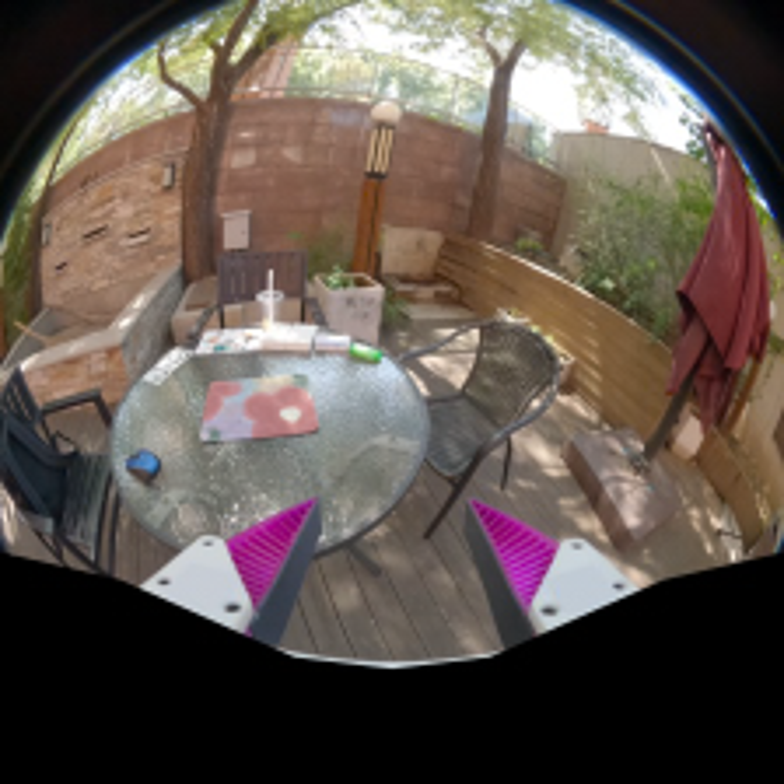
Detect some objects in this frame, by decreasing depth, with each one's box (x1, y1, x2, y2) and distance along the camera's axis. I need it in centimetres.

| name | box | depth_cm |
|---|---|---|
| white planter | [315, 273, 385, 346] | 213.6 |
| wooden lamp post | [350, 102, 402, 276] | 181.2 |
| black chair | [186, 252, 322, 346] | 133.6 |
| black chair | [399, 318, 560, 539] | 119.1 |
| clear cup with straw | [256, 270, 284, 332] | 87.1 |
| green object | [350, 343, 382, 364] | 85.6 |
| floral placemat | [200, 374, 318, 441] | 62.4 |
| blue object | [126, 452, 161, 483] | 40.7 |

